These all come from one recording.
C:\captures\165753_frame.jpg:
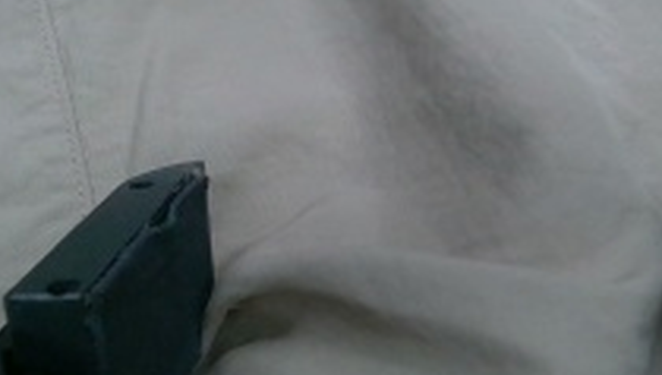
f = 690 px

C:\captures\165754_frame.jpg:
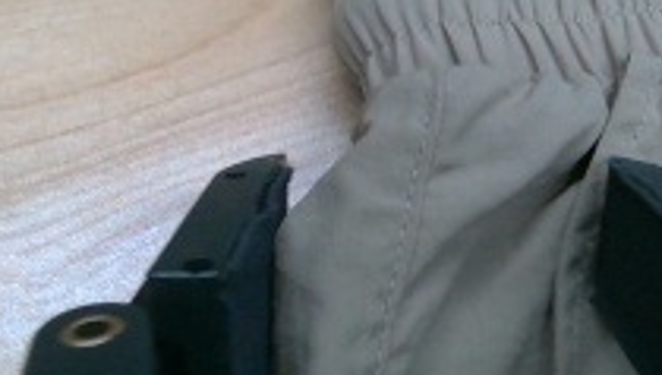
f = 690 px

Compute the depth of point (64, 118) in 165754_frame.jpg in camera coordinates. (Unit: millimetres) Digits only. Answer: 126
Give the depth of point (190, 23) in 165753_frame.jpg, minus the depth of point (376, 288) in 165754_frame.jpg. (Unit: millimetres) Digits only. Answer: 42
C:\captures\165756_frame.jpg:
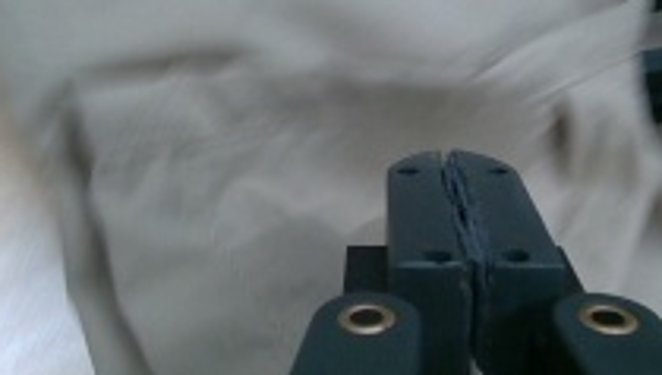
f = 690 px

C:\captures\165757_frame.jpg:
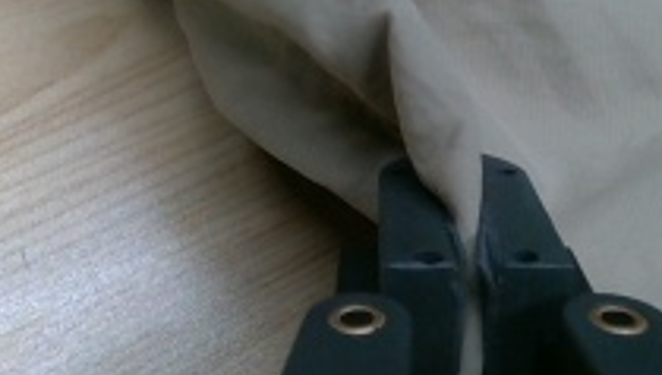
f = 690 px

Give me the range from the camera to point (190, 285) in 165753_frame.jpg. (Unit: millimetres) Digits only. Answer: 91
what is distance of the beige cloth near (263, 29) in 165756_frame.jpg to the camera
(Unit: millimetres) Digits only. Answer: 205
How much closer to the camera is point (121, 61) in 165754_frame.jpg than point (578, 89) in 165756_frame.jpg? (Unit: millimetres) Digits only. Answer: 63
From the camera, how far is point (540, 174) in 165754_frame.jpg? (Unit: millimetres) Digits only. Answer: 103
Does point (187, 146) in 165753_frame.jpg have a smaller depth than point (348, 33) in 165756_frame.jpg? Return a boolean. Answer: True
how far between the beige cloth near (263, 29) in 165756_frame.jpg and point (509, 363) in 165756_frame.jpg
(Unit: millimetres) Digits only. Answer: 146
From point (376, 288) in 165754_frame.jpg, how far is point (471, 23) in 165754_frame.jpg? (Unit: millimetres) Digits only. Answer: 61
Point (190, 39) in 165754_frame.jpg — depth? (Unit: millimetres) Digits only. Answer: 134
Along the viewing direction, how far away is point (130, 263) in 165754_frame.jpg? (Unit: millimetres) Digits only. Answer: 115
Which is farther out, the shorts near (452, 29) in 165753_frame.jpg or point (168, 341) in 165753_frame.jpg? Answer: shorts near (452, 29) in 165753_frame.jpg
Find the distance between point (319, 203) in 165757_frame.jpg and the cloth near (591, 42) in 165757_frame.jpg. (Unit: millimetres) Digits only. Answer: 78
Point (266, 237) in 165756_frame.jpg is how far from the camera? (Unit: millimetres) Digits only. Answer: 174
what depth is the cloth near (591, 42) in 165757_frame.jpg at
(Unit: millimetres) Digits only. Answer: 164
